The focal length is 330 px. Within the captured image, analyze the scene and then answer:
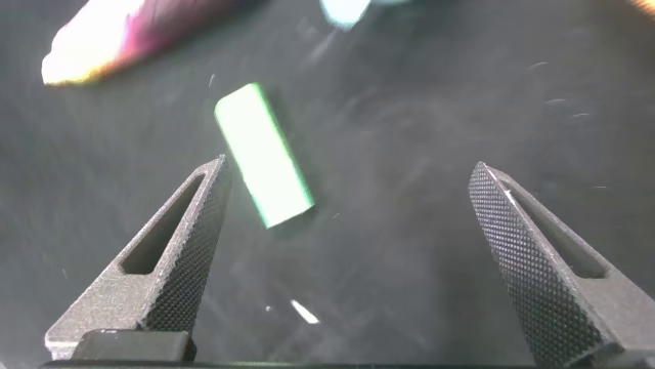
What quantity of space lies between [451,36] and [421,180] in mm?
87

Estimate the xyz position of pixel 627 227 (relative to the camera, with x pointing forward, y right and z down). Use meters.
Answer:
(0.187, 0.173, 0.022)

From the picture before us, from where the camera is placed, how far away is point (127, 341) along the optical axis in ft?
0.20

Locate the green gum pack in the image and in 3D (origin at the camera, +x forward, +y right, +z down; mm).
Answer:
[264, 155], at (195, -35, -19)

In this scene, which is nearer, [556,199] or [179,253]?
[179,253]

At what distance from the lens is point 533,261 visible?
0.284 feet

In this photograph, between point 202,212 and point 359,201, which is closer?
point 202,212

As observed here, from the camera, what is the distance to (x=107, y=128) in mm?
224

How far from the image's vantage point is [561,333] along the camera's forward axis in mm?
75

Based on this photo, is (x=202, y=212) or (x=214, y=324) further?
(x=214, y=324)

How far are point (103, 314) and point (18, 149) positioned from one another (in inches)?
9.59

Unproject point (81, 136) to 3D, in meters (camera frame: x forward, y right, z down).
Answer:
(0.227, -0.168, -0.035)

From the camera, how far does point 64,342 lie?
6.3 centimetres

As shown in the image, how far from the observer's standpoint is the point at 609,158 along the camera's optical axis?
0.612 ft

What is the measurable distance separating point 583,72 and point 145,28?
25.2 cm

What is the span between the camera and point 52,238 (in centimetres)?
23.2

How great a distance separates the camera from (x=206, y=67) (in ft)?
0.70

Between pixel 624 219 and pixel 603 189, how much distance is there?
21 millimetres
